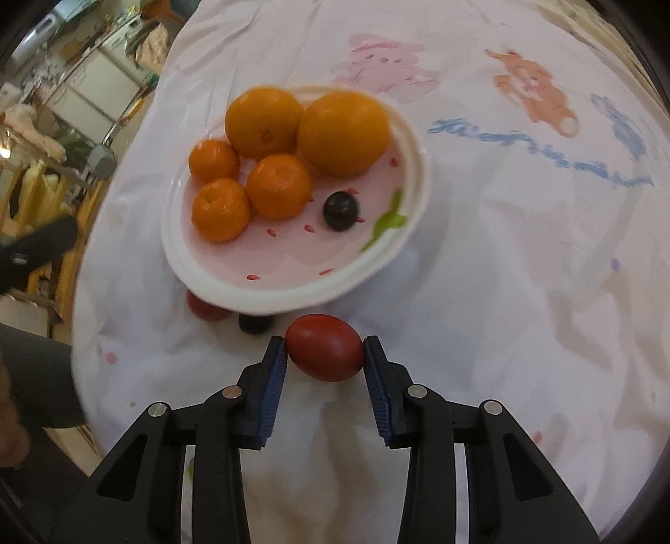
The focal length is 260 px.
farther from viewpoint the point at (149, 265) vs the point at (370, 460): The point at (149, 265)
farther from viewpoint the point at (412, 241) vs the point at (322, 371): The point at (412, 241)
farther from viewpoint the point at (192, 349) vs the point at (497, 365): The point at (192, 349)
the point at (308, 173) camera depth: 0.157 m
